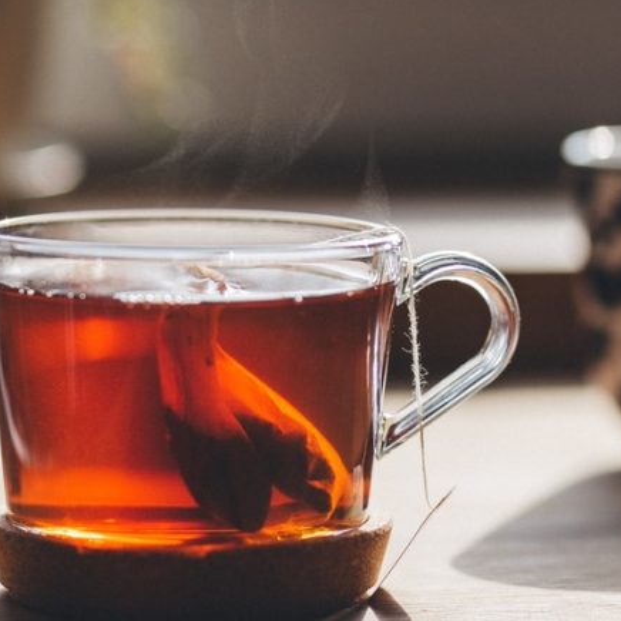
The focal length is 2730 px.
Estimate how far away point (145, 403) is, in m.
0.579
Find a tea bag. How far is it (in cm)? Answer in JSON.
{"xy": [237, 429], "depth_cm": 57.8}
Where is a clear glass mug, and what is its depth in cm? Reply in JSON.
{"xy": [210, 368], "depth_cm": 57.8}
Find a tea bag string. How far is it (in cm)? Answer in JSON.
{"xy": [422, 449], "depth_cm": 61.3}
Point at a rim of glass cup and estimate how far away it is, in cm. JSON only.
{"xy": [192, 252], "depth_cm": 56.9}
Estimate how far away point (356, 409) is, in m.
0.601
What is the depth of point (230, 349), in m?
0.580
